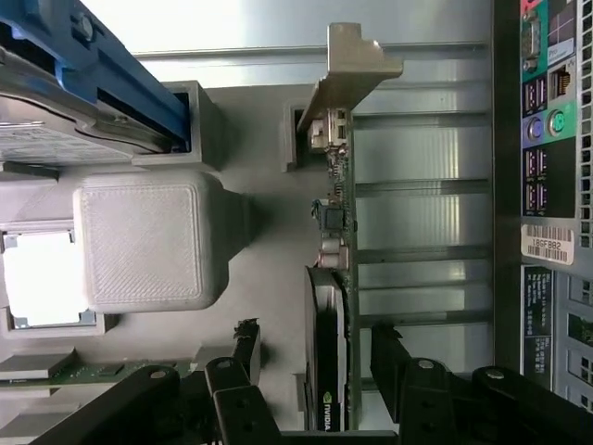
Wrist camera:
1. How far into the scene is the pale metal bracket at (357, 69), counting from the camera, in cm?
Roughly 9.0 centimetres.
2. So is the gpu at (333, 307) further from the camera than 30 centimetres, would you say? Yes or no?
No.
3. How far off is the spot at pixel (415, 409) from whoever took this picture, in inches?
Its depth is about 3.2 inches.
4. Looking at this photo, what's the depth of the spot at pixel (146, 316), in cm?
That's 21.3 centimetres.
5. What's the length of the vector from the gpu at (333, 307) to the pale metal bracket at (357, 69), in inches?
Straight line: 3.4 inches.
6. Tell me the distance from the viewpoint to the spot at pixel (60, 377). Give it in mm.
About 193 millimetres from the camera.
